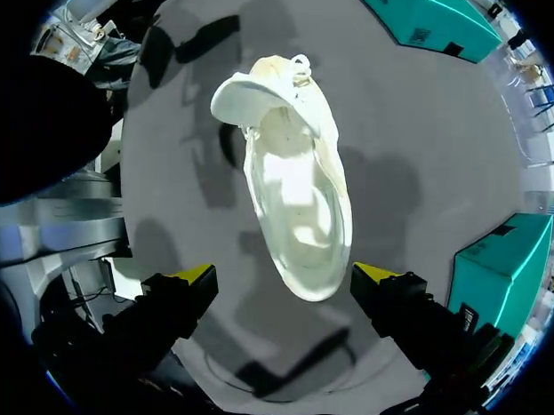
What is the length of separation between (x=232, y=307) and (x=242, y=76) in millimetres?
308

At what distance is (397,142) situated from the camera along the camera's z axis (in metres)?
0.218

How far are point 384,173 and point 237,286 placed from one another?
27.1cm

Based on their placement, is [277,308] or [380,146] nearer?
[380,146]

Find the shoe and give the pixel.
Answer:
[293, 195]

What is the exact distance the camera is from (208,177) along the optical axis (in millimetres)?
267

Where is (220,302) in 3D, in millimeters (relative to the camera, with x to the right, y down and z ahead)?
(-94, 160, 277)

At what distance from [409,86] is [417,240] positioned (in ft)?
0.819

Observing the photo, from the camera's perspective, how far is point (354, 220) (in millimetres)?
236

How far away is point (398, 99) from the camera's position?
21.1 centimetres

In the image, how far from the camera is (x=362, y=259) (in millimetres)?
237

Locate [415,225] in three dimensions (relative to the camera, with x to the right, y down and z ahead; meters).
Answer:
(0.202, 0.028, 0.220)

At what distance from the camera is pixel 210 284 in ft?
0.328

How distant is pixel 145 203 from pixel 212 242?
0.162 meters

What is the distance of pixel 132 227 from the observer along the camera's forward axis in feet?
0.995

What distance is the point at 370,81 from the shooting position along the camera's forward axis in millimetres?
217

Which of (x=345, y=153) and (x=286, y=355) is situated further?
(x=286, y=355)
